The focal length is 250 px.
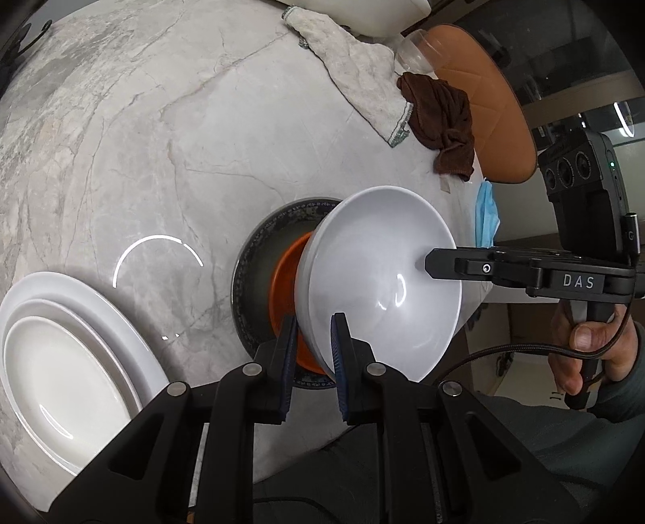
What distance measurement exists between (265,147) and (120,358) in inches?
9.01

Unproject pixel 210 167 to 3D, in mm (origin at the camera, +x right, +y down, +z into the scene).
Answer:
(-95, -83, 200)

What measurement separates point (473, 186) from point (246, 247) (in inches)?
17.31

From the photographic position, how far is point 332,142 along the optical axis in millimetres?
259

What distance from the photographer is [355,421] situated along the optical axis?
65 millimetres

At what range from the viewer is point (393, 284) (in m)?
0.164

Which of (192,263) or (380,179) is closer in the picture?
(192,263)

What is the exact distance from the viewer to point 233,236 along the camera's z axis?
0.206 m

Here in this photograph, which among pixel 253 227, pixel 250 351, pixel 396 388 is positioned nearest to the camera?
pixel 396 388

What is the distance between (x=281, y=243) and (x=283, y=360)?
10.8 centimetres

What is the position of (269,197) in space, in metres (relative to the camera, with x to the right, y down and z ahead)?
(-0.042, -0.058, 0.223)

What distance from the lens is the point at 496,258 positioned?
0.384 feet

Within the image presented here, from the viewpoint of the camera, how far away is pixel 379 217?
142 millimetres

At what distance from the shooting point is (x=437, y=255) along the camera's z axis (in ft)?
0.455

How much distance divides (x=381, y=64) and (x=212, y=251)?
0.366 metres

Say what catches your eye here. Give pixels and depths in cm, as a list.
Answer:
- dark patterned plate (258,274): 17.0 cm
- white bowl (383,282): 16.3 cm
- marble table (161,141): 18.0 cm

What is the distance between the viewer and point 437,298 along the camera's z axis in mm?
151

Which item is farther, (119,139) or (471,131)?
(471,131)
